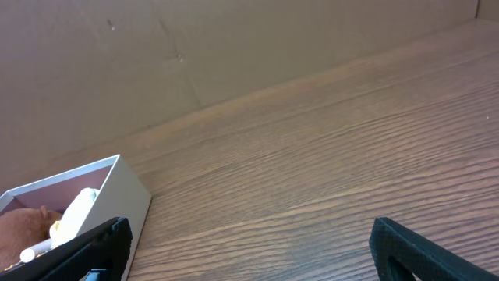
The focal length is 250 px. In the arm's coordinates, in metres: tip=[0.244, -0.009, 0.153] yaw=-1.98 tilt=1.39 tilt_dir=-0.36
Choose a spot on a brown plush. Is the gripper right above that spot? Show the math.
Brown plush: at (26, 222)
Spot straight below the gripper: below the image
Offset right in the image ≈ -0.335 m
Offset up in the image ≈ 0.148 m
Image right, in the arm's axes = (cos(yaw), sin(yaw)) = (cos(-1.98), sin(-1.98)) = (-0.398, -0.917)
Image up, in the arm's axes = (-sin(yaw), cos(yaw)) = (0.917, -0.398)
Move = offset right × image right + offset up × image up = -0.335 × (-0.398, -0.917) + 0.148 × (0.917, -0.398) = (0.269, 0.248) m
Goal = tip + move = (0.244, -0.009) + (0.269, 0.248) = (0.513, 0.239) m
Distance to move = √(0.269² + 0.248²) = 0.366 m
Lined up (within 0.02 m)? 0.366 ≥ 0.02, so no
